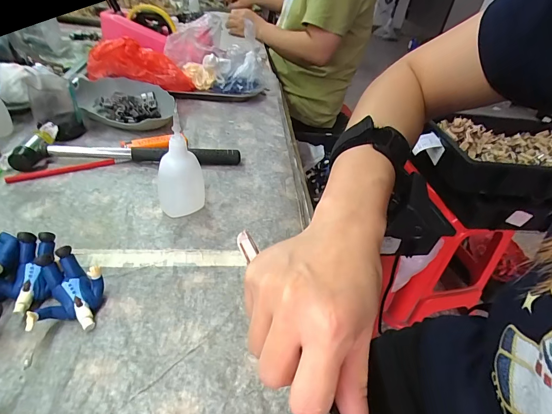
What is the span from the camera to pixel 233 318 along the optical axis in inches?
10.01

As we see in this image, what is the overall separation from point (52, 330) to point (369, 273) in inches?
8.67

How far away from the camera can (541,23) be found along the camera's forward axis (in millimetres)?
217

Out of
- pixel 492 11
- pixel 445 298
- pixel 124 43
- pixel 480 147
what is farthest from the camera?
pixel 445 298

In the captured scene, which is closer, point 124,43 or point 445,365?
point 445,365

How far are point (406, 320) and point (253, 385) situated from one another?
106.6cm

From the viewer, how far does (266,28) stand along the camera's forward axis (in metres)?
1.019

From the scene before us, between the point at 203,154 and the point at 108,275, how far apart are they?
0.189 m

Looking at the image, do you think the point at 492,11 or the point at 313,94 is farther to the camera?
the point at 313,94

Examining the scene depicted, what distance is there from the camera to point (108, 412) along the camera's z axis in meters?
0.199

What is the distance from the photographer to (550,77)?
224 millimetres

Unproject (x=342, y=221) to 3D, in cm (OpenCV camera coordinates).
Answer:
(4.1, 0.9, 20.8)

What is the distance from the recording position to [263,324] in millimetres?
177

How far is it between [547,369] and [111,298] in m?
0.287

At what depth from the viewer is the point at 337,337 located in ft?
0.502

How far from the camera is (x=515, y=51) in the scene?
0.233 m

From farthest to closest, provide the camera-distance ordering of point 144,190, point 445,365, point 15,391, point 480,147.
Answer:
point 480,147
point 144,190
point 445,365
point 15,391

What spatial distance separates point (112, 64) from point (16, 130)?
179mm

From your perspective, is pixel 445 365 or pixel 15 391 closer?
pixel 15 391

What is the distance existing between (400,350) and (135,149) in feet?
1.240

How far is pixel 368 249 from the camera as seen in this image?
195 mm

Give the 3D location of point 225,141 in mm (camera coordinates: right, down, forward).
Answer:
(-72, -94, 485)

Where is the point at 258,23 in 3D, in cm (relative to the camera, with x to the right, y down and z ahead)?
(-5.0, -53.7, 98.5)
